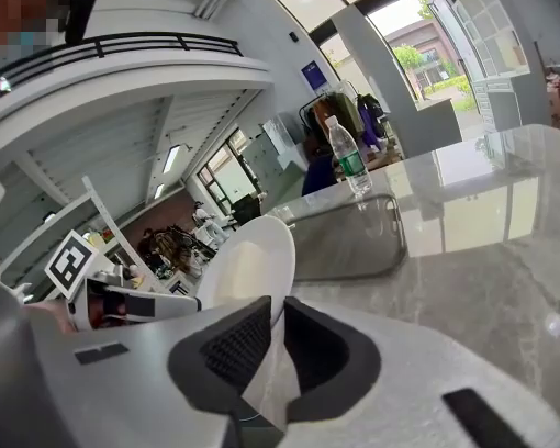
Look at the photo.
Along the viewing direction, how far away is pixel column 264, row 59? It's about 240 centimetres away.
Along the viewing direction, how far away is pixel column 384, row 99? It's about 112 centimetres away.
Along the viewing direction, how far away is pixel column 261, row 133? It's about 307 centimetres away.
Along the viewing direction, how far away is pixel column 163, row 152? It's about 286 centimetres away.
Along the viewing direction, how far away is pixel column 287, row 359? It's about 17 centimetres away.
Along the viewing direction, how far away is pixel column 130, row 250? It's about 100 centimetres away.
